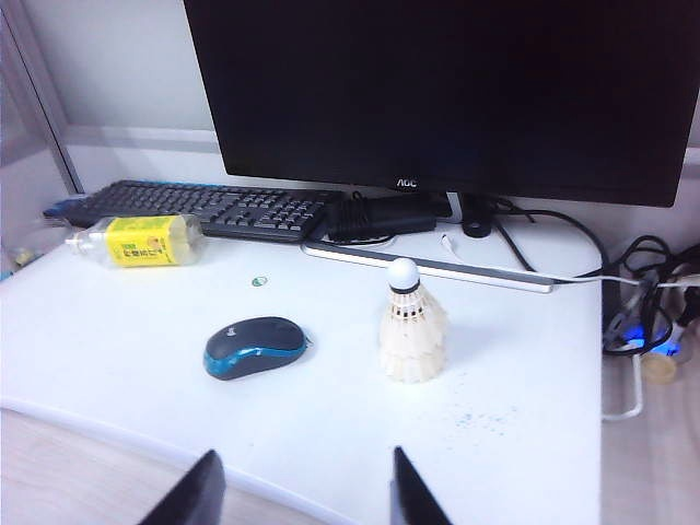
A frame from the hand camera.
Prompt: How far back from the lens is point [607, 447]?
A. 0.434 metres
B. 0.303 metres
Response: A. 0.434 metres

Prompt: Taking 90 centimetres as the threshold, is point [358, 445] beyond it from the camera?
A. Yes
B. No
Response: B. No

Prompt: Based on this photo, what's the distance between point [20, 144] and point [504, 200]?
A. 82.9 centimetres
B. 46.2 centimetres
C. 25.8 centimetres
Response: A. 82.9 centimetres

